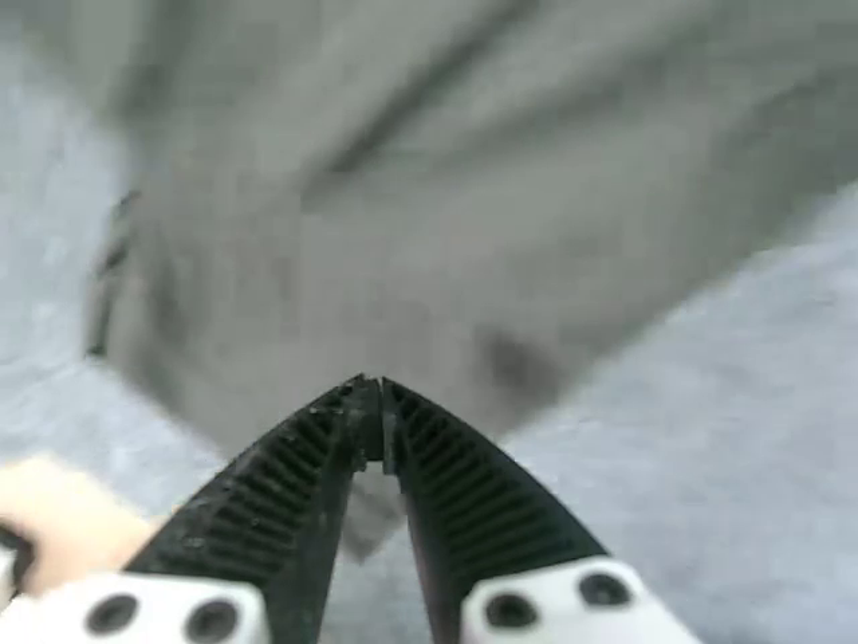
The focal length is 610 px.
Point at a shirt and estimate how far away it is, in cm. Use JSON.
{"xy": [443, 200], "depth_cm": 17.0}
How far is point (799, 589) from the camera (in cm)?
23.4
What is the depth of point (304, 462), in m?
0.104
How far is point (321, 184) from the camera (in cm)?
16.5
